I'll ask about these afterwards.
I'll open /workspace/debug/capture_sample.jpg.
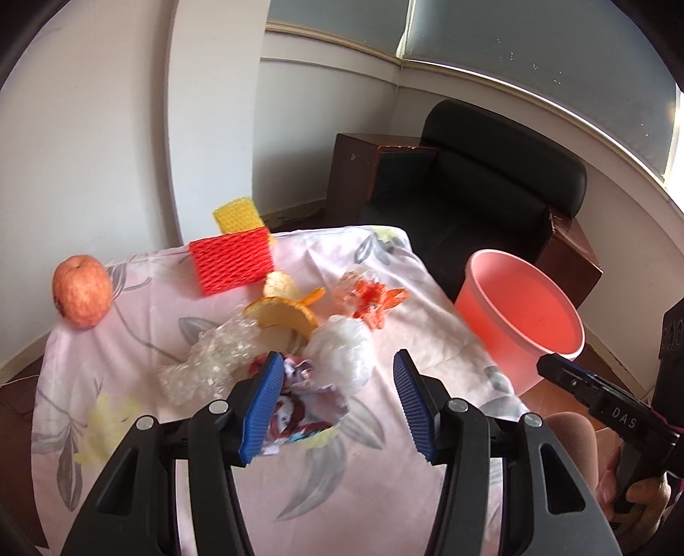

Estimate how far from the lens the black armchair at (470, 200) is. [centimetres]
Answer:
96.0 centimeters
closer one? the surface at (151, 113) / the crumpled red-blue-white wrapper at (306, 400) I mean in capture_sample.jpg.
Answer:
the crumpled red-blue-white wrapper at (306, 400)
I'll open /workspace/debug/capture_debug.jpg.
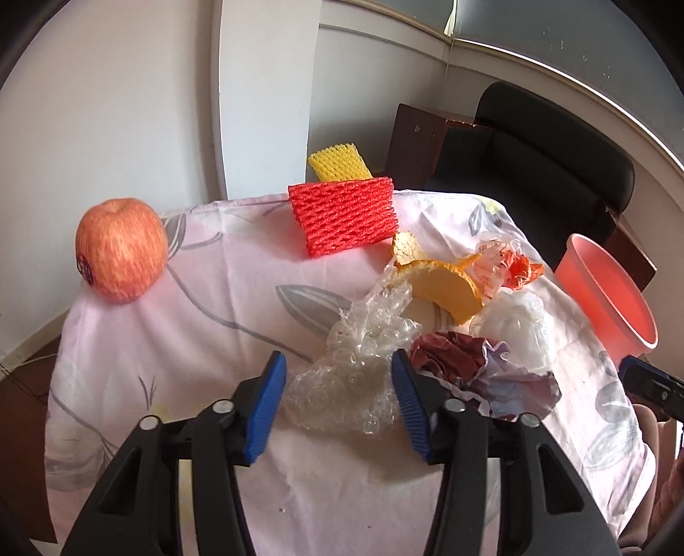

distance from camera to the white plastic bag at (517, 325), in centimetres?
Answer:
12.8 centimeters
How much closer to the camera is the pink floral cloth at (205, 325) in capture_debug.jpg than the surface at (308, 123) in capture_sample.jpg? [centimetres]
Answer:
88.4 centimeters
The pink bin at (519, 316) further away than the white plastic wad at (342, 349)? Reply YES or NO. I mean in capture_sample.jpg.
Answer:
YES
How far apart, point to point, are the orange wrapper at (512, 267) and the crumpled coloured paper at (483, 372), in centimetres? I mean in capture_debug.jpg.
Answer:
11.2 centimeters
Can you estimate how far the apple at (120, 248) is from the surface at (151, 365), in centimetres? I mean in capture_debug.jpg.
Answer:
7.9 centimeters
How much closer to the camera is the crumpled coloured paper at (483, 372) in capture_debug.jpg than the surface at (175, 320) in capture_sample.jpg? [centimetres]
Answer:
10.9 centimeters
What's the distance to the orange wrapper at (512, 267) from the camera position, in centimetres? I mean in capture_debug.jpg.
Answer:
18.7 centimeters
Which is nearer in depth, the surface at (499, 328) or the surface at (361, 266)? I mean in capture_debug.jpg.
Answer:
the surface at (499, 328)
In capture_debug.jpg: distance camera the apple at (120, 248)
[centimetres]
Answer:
12.7 centimeters
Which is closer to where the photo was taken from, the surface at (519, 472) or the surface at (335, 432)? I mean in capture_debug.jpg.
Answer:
the surface at (519, 472)
